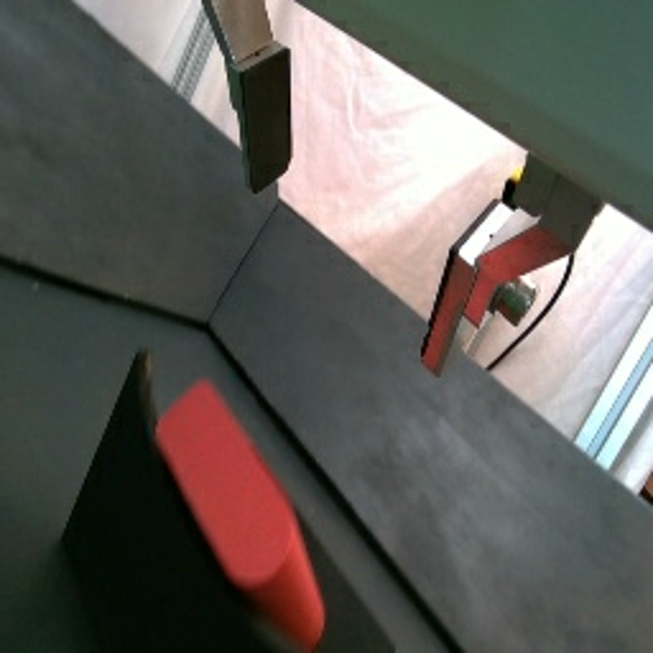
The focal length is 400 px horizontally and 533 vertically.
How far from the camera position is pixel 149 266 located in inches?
16.07

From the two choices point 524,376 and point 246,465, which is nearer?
point 246,465

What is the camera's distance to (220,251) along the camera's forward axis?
500mm

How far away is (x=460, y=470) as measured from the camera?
0.366 m

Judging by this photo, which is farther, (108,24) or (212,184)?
(108,24)

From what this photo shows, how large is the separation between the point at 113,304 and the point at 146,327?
0.110 feet

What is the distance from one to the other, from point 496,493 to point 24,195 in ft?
1.440

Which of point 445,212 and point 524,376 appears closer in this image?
point 524,376

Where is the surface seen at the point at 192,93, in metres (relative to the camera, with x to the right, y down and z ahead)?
(-0.294, -0.412, 0.923)

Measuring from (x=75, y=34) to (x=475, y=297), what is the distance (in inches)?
16.78

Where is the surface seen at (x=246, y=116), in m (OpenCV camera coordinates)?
(-0.026, -0.056, 0.140)

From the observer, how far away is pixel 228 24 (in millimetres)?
128

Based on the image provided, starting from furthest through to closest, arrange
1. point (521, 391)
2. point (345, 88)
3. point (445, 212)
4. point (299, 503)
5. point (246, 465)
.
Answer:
point (345, 88) → point (445, 212) → point (521, 391) → point (299, 503) → point (246, 465)

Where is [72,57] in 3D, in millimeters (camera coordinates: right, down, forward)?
(-226, -187, 363)

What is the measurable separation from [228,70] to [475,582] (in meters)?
0.320

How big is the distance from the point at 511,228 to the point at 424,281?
0.482m

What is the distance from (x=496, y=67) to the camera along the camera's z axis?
65 millimetres

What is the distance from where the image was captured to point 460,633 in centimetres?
29.4

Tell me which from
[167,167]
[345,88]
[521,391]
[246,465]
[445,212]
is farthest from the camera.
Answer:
[345,88]

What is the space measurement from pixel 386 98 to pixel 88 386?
58.3cm

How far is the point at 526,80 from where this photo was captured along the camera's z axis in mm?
63

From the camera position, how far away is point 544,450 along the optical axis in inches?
14.93

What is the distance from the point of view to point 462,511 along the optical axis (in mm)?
345
